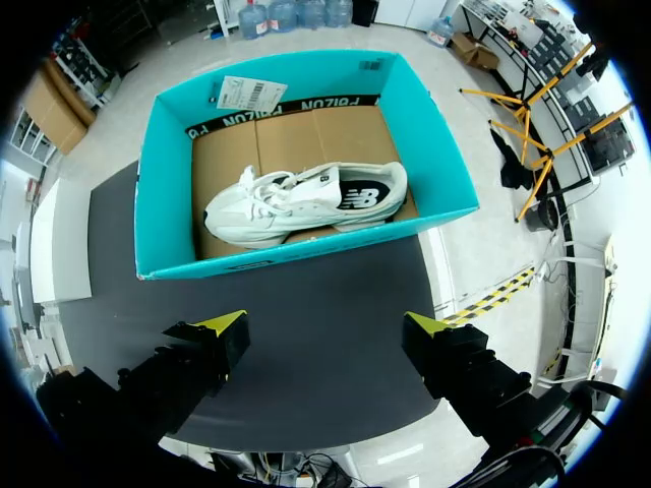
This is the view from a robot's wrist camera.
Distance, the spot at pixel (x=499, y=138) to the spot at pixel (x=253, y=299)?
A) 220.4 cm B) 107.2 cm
A
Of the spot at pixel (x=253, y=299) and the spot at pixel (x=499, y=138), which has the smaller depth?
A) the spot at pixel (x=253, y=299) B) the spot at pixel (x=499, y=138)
A
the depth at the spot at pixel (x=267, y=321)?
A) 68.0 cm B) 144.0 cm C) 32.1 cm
C
